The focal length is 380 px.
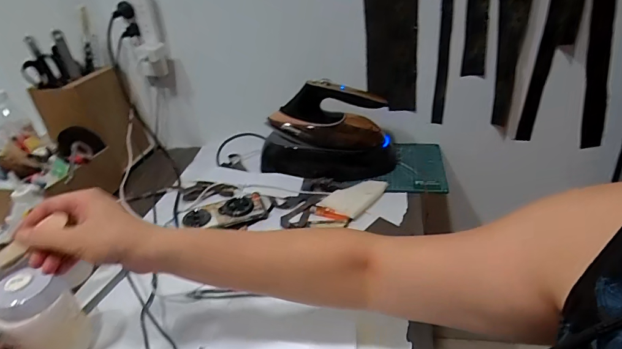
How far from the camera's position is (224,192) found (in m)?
0.85

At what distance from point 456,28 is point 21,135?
1.00 m

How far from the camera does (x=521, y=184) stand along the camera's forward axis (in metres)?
0.93

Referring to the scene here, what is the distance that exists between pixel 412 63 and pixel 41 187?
0.80 m

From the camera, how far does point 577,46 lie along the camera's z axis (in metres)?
0.79

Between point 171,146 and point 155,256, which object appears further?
point 171,146

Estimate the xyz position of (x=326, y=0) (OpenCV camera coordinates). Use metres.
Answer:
(0.031, -0.330, 0.733)

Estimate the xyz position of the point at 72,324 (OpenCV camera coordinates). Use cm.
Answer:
(-31.4, 19.7, 51.7)

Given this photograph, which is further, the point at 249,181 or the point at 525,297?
the point at 249,181

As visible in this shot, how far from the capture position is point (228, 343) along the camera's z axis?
1.686ft

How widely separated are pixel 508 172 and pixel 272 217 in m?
0.59

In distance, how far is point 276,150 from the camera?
0.84 meters

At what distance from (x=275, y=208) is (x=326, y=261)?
1.286 feet

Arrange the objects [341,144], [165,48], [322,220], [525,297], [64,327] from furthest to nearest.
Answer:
[165,48] > [341,144] > [322,220] > [64,327] > [525,297]

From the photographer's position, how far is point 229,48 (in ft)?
3.35

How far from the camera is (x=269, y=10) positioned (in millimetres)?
806

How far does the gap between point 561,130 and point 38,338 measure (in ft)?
3.46

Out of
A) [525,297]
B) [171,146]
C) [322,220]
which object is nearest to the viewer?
[525,297]

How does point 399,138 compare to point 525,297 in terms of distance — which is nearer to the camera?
point 525,297

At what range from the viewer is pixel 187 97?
1.02 m

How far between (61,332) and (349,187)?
1.750 ft

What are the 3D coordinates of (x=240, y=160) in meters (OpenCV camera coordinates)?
(-0.179, -0.036, 0.991)

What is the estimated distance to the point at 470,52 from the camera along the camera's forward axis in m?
0.89
